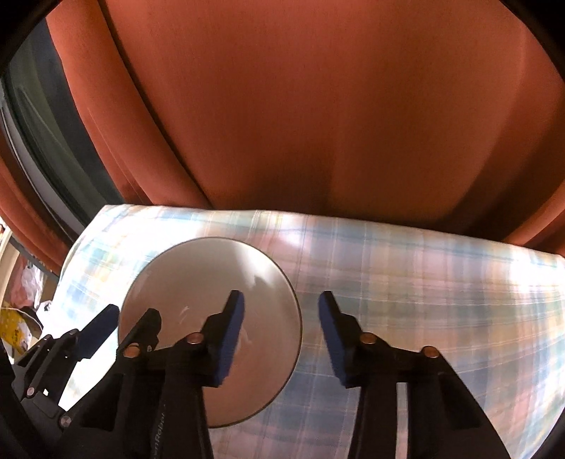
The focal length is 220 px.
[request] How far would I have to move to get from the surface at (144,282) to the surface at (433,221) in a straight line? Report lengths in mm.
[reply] 303 mm.
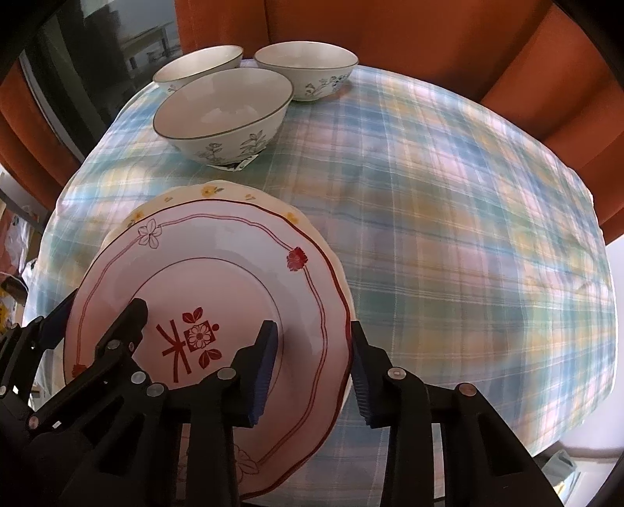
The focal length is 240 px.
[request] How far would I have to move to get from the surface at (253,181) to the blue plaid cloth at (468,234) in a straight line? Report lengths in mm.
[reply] 221 mm.
